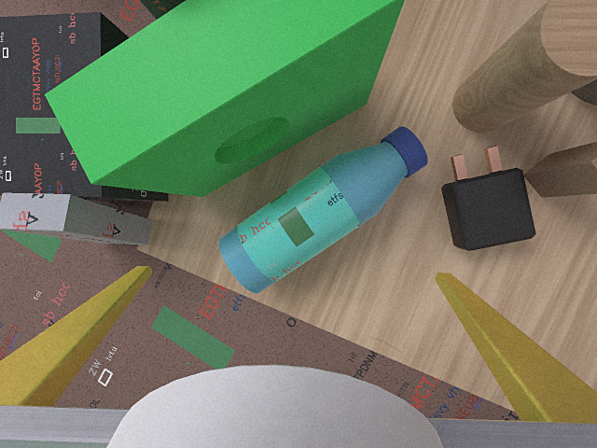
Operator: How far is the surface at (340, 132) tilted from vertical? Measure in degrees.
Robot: 90°
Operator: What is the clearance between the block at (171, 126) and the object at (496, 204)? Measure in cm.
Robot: 6.9 centimeters
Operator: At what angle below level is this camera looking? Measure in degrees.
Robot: 84°
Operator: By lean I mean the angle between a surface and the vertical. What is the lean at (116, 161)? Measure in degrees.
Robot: 89°
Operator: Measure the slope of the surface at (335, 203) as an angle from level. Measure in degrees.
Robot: 6°
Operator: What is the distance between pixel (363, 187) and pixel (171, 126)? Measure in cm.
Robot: 10.2 centimeters
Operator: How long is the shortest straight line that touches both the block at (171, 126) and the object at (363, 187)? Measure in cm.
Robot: 2.6 centimeters
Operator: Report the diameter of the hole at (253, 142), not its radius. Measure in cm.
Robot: 4.8 centimeters
